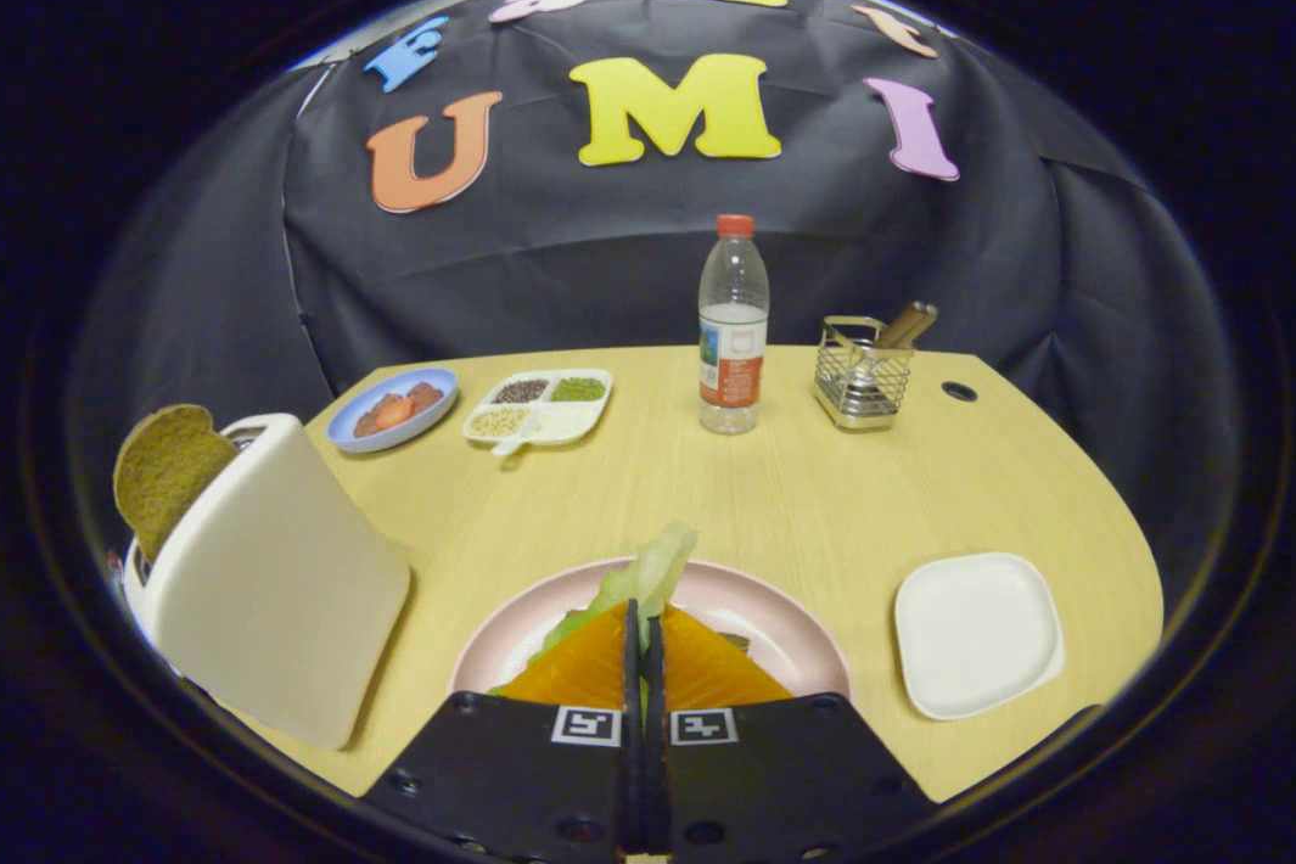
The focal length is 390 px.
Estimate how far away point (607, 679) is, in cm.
8.4
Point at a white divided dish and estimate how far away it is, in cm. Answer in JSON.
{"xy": [559, 421], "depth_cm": 41.3}
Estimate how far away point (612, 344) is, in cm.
73.0
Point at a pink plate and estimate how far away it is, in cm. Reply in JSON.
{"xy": [731, 600], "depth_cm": 20.6}
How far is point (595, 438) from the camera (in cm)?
40.1
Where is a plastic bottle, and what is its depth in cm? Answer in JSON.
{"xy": [731, 293], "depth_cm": 30.7}
